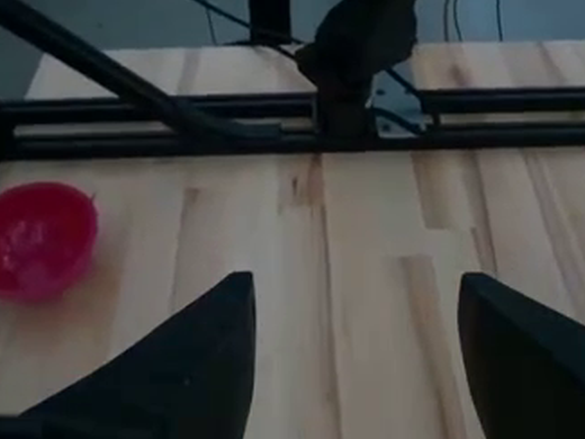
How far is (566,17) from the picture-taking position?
83.59 inches

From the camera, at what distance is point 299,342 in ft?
1.577

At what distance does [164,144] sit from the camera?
23.64 inches

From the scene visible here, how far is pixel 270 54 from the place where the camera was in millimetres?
698

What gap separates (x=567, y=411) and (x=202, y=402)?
43 mm

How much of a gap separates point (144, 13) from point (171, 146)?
171.5 cm

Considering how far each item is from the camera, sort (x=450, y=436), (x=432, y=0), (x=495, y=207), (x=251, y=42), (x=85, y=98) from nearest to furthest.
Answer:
(x=450, y=436) → (x=495, y=207) → (x=85, y=98) → (x=251, y=42) → (x=432, y=0)

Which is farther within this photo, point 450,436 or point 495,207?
point 495,207

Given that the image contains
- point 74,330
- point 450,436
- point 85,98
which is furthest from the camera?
point 85,98

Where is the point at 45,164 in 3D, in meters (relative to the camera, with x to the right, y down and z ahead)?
(-0.257, -0.058, 0.603)

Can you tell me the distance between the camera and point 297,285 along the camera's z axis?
1.683ft

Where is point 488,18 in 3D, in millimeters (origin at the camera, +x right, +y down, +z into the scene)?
(730, -748, 2118)

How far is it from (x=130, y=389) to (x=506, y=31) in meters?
2.272

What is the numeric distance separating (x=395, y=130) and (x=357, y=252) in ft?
0.487

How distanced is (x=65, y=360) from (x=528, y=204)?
44.1 cm

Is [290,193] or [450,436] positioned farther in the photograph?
[290,193]

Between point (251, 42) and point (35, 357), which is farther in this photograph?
point (251, 42)

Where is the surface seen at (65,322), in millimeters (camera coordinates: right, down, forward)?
(-191, 87, 494)

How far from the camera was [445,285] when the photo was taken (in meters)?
0.510

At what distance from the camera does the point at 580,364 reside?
69 mm

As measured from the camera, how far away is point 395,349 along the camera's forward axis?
0.476m

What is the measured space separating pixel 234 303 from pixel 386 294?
1.410 feet

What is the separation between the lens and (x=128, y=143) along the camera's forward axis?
60.2 cm
